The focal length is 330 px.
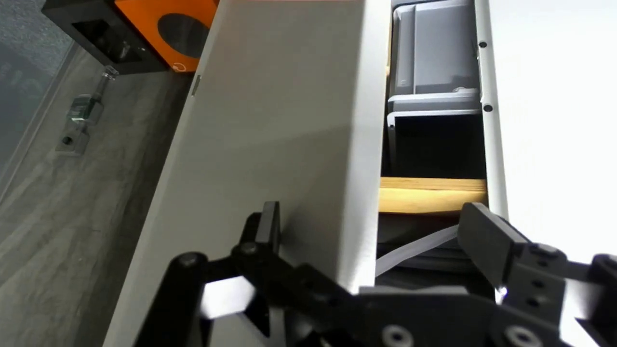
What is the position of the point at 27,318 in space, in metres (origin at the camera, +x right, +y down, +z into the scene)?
(-0.843, 0.446, 1.010)

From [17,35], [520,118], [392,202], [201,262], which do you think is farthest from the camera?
[17,35]

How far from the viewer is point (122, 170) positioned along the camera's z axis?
3.803 ft

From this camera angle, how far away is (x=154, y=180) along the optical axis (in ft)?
3.65

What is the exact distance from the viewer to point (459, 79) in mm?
694

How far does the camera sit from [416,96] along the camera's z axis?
702 mm

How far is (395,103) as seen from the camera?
28.05 inches

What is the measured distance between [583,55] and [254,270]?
70.3cm

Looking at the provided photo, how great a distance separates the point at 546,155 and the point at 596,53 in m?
0.21

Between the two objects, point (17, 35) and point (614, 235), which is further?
point (17, 35)

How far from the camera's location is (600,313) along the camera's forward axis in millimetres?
105

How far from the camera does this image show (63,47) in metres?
1.50

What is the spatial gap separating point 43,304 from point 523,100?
136.5cm

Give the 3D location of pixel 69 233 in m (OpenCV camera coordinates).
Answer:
(-0.782, 0.201, 1.105)

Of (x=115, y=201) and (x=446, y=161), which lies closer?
(x=446, y=161)

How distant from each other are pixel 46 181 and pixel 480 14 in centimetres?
147.0

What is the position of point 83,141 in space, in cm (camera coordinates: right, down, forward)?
(-83.3, -11.8, 124.8)

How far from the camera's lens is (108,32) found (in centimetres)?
122.4

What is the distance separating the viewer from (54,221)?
3.742 feet

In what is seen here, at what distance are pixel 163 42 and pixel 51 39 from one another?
2.302 ft

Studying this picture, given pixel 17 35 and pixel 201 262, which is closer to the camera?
pixel 201 262

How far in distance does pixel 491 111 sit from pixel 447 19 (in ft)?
1.02

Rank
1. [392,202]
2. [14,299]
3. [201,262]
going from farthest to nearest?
[14,299], [392,202], [201,262]
